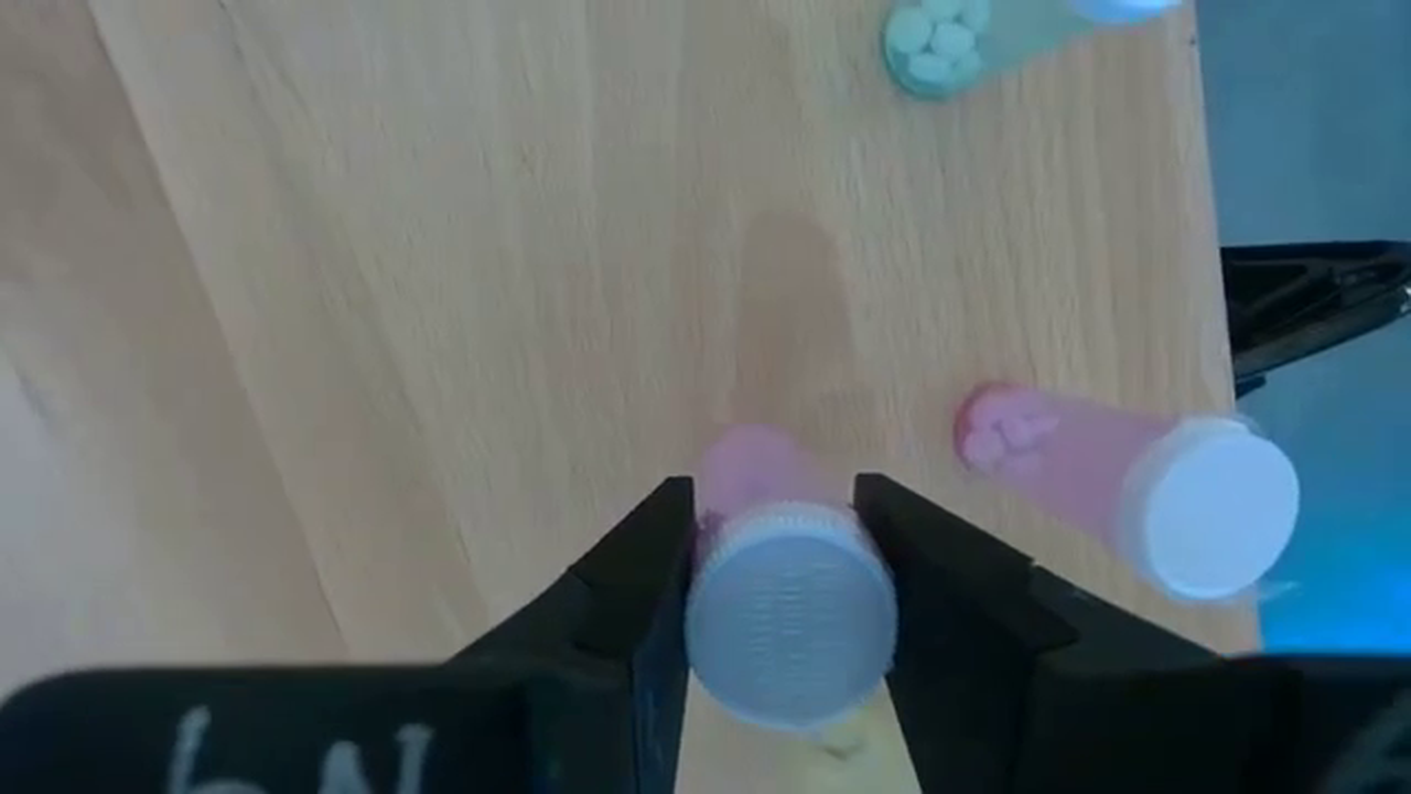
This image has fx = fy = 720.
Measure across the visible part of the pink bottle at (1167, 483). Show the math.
True span ≈ 5.6 cm
Edge pixels: (1015, 386), (1277, 554)
Span in the image = sqrt((1277 - 1015)^2 + (554 - 386)^2) = 311 px
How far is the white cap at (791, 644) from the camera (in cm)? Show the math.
True span ≈ 2.7 cm
Edge pixels: (791, 503), (791, 728)
Span in the image = 728 - 503 = 225 px
Depth = focal length * true span / span in the image = 720 * 2.7 / 225 = 8.6 cm
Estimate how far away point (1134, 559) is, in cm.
10.4
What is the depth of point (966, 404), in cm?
15.6
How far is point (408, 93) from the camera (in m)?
0.132
